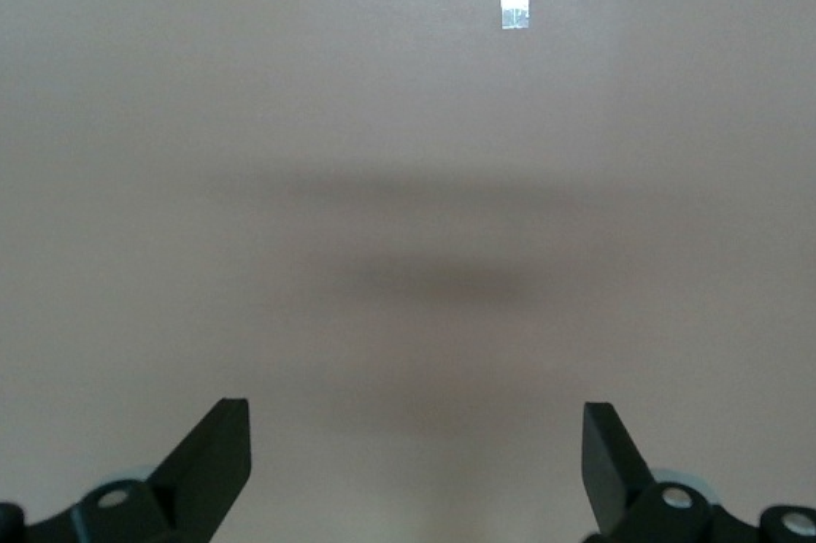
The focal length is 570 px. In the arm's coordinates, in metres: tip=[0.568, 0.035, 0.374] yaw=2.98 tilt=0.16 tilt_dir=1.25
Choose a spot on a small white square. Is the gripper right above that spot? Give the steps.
Small white square: pixel (516, 3)
Going straight down, the gripper lands at: (453, 166)
Error right in the picture ~ 0.059 m
Error up in the picture ~ 0.146 m
Picture right, in the arm's axes = (cos(yaw), sin(yaw)) = (cos(2.98), sin(2.98)) = (-0.987, 0.161)
Picture up, in the arm's axes = (-sin(yaw), cos(yaw)) = (-0.161, -0.987)
Move = error right * picture right + error up * picture up = 0.059 * (-0.987, 0.161) + 0.146 * (-0.161, -0.987) = (-0.082, -0.135) m
Target = tip + move = (0.568, 0.035) + (-0.082, -0.135) = (0.486, -0.100) m
Distance to move = sqrt((-0.082)**2 + (-0.135)**2) = 0.158 m
Lined up (within 0.02 m)? 0.158 >= 0.02, so no
